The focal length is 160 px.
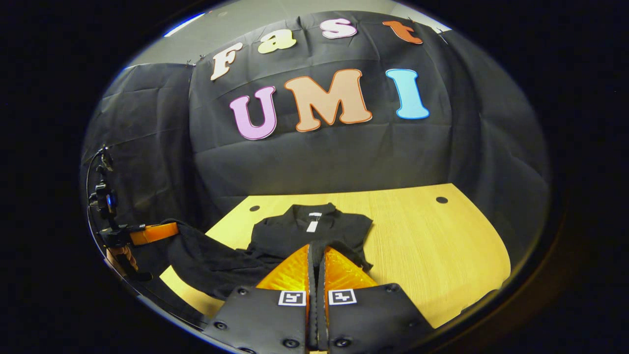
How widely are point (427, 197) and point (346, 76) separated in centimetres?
68.7

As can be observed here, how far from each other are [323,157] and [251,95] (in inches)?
21.38

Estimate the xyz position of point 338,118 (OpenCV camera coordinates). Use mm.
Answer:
(124, -375, 648)

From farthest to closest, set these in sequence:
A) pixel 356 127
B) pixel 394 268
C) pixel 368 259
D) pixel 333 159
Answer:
1. pixel 333 159
2. pixel 356 127
3. pixel 368 259
4. pixel 394 268

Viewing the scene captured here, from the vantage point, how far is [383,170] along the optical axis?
2.318 feet

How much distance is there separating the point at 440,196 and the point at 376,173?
1.086ft

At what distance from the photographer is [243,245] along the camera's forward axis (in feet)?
1.628

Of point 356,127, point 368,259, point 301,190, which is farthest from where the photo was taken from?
point 301,190

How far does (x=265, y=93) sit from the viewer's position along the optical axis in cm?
65.1

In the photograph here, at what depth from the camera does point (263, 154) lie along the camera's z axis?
827 millimetres

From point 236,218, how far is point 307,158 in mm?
482

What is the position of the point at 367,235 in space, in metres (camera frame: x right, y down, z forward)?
(0.169, 0.144, 0.446)

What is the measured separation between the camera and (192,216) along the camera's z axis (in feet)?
3.222

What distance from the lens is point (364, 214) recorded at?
56.0 cm

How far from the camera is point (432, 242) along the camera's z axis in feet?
1.083

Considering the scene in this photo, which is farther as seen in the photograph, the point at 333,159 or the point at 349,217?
the point at 333,159

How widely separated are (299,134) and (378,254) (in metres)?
0.655

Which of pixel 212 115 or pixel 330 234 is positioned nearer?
pixel 330 234

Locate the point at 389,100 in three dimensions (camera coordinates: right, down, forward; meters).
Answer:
(0.344, -0.460, 0.543)

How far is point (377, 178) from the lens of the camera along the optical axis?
2.403 feet

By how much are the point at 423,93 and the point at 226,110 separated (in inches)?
40.90

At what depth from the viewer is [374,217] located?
1.744ft
